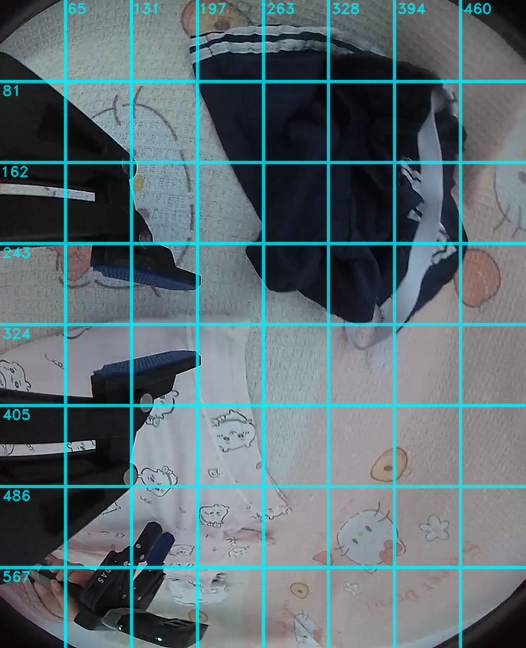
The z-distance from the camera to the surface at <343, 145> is 0.12 metres.
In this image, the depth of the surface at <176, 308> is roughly 0.15 metres.
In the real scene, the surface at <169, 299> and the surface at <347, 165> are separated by 0.13 metres, point to point.
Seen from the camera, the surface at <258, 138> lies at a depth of 0.12 metres.
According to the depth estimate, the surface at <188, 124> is 0.11 metres from the camera.
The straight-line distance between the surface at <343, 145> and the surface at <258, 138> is 0.05 metres.
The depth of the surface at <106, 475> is 0.05 metres.
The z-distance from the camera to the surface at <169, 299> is 0.14 metres.
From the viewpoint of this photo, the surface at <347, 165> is 0.12 metres away.
